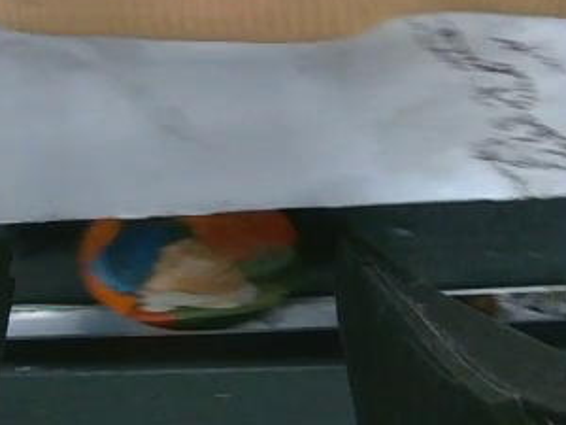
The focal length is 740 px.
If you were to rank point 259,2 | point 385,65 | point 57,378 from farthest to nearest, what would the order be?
point 57,378, point 385,65, point 259,2

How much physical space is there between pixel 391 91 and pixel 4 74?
0.195 ft

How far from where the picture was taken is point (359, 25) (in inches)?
3.44

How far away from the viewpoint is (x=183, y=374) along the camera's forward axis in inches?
6.02

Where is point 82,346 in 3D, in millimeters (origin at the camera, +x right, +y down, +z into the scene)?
(-42, 28, 155)

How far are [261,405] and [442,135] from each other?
7.2 centimetres

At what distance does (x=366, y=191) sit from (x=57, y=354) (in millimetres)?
76

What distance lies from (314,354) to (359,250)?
1.09 inches

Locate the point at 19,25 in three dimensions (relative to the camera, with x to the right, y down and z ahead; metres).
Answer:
(-0.032, -0.023, 0.087)

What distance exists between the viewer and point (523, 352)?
9.2 centimetres

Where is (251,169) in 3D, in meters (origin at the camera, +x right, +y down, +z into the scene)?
(-0.005, -0.007, 0.121)

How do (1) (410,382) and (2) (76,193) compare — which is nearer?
(1) (410,382)

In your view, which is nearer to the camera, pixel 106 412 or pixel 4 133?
pixel 4 133

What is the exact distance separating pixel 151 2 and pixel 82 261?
7.2 centimetres

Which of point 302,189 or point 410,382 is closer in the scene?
point 410,382

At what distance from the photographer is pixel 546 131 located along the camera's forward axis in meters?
0.117

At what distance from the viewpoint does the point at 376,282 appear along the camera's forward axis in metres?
0.120

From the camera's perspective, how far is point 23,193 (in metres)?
0.124

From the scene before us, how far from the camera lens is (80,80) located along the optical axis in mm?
111

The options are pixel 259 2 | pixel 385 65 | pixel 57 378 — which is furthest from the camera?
pixel 57 378

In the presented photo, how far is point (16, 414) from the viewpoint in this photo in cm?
16.1

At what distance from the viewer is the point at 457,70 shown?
0.362 ft

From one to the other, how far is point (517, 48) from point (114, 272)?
0.276 ft
